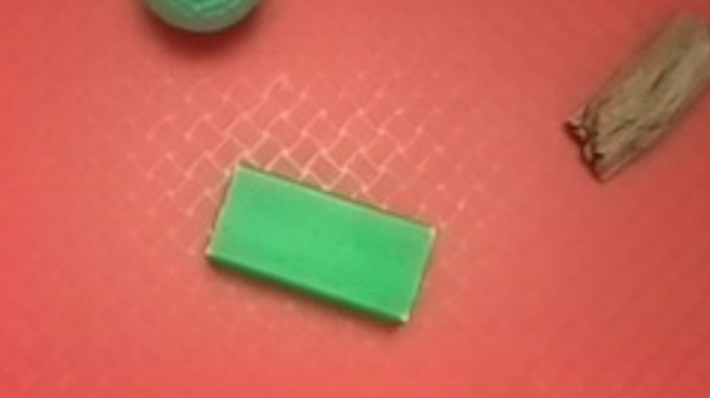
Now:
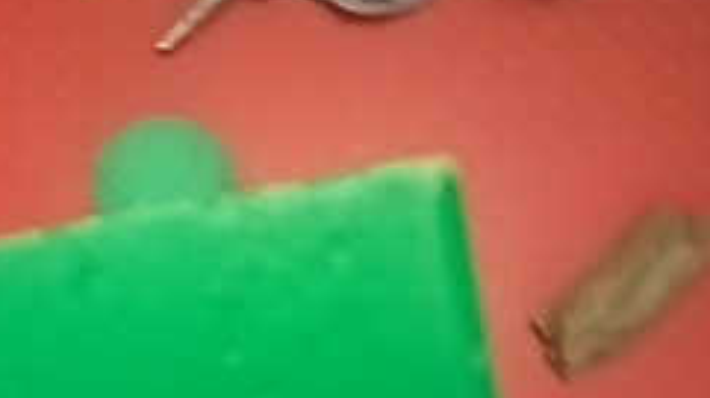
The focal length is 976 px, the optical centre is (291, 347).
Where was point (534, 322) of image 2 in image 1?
[569, 123]
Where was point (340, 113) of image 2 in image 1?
out of view
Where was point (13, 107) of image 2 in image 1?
out of view
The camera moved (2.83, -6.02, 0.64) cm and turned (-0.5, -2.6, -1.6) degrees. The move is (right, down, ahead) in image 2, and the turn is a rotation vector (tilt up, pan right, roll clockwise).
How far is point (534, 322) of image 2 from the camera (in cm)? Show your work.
Same point in image 1: (569, 123)
Lens distortion: small
Without the rotation = (569, 123) rotated by (0.5, 2.6, 1.6) degrees = (625, 119)
Parallax in y = 119 − 322 = -203 px
Pixels from centre = 119 − 347 = -228 px
Depth = (focal length × move down − pixels from centre × move ahead) ÷ parallax = (976 × (-6.02) − (-228) × 0.64) ÷ (-203) = (-5875.52 − (-145.92)) ÷ (-203) = -5729.6 ÷ (-203) = 28.2 cm
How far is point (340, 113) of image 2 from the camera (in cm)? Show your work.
Same point in image 1: out of view, so can't triangulate
Depth ≈ 28.8 cm
